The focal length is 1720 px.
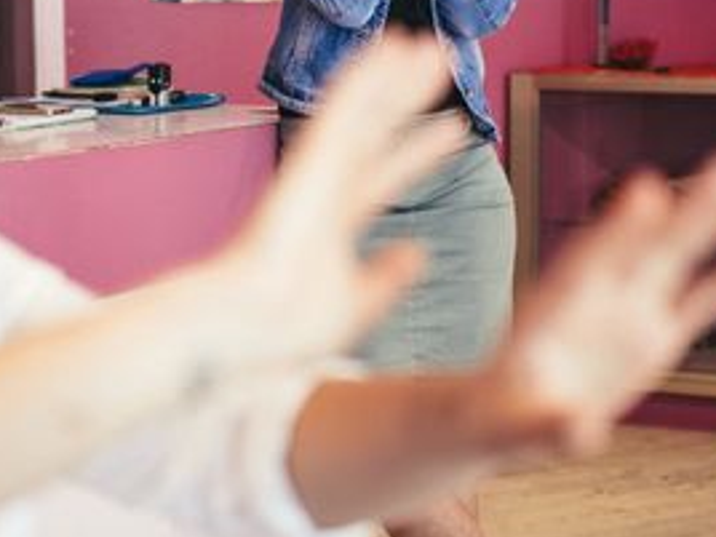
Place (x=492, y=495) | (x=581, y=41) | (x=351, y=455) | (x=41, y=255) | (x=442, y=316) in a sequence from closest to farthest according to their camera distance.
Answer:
(x=351, y=455) < (x=41, y=255) < (x=442, y=316) < (x=492, y=495) < (x=581, y=41)

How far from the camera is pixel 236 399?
3.25 feet

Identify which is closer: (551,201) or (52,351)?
(52,351)

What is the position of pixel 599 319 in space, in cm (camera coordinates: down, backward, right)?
(2, -77, 11)

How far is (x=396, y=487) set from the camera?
0.90 meters

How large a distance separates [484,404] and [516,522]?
317cm

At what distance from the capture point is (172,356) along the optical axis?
71 centimetres

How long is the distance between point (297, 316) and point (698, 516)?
3389 mm

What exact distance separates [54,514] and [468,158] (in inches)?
33.6

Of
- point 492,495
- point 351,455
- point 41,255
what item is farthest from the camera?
point 492,495

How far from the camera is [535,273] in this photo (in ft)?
15.8

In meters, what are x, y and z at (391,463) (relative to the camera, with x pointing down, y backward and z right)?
(0.10, -0.89, 0.02)

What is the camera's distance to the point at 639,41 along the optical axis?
482 cm

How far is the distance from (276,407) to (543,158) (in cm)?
388

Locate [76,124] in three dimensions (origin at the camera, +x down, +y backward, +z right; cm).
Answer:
(-22, -265, -44)

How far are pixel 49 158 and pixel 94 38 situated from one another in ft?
7.58

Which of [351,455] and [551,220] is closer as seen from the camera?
[351,455]

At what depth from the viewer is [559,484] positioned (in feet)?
13.8

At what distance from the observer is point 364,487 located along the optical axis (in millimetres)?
912

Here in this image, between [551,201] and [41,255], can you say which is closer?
[41,255]

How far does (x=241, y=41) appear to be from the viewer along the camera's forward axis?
4.69 meters

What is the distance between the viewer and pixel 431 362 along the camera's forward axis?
9.06ft

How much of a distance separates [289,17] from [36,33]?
1916 mm
